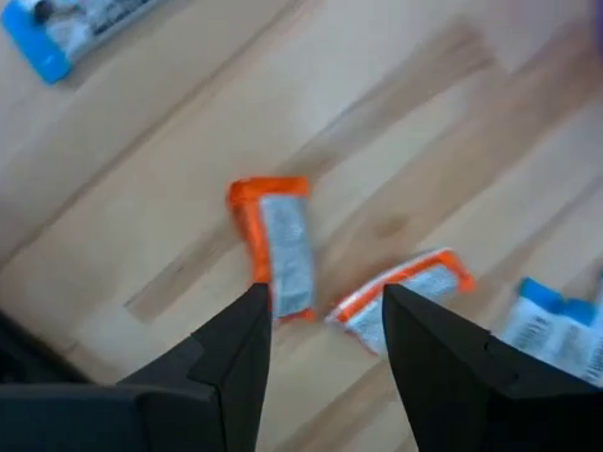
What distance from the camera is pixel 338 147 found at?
213 millimetres

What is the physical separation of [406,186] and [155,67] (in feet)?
0.463

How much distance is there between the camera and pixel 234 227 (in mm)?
213

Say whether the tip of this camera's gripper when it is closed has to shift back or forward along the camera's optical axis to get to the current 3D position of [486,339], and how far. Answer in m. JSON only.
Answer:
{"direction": "back", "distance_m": 0.036}

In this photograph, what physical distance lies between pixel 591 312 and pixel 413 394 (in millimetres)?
233

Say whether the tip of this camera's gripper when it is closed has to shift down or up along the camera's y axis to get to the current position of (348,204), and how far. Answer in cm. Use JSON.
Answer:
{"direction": "up", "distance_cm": 3.2}

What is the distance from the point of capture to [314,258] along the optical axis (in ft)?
0.740

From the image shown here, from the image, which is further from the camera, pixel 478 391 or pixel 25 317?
pixel 25 317

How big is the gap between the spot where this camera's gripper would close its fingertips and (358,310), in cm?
11.5

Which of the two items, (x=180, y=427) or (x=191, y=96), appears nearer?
(x=180, y=427)

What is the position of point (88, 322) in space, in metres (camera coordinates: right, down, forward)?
(-0.113, 0.051, 0.212)

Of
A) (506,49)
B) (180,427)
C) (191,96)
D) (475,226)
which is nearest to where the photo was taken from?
(180,427)

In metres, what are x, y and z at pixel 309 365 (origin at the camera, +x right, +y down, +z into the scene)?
(0.005, 0.084, 0.242)

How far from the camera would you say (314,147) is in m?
0.210

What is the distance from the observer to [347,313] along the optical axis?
8.69 inches

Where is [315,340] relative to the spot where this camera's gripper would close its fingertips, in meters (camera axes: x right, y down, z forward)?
(0.001, 0.047, 0.129)

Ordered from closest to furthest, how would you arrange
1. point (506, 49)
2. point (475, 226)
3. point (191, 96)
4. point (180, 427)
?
point (180, 427), point (191, 96), point (506, 49), point (475, 226)

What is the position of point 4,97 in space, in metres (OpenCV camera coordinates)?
(-0.134, -0.058, 0.179)

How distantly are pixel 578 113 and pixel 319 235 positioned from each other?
0.162 m

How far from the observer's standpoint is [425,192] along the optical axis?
0.227 metres

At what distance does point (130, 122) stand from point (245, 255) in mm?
87

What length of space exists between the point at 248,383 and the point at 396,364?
0.125 feet

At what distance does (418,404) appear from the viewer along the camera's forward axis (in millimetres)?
83

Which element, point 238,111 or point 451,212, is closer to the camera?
point 238,111

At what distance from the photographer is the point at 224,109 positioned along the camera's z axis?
0.198 metres

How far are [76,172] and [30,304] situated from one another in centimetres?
7.4

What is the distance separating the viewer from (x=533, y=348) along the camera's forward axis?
0.253 meters
